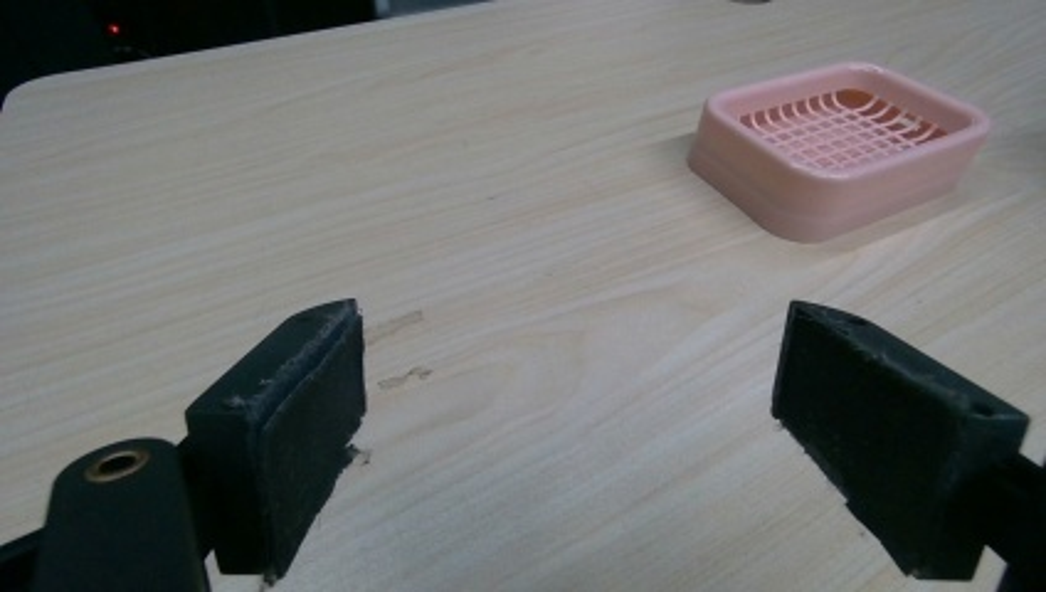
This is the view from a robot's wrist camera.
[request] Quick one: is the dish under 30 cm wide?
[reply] Yes
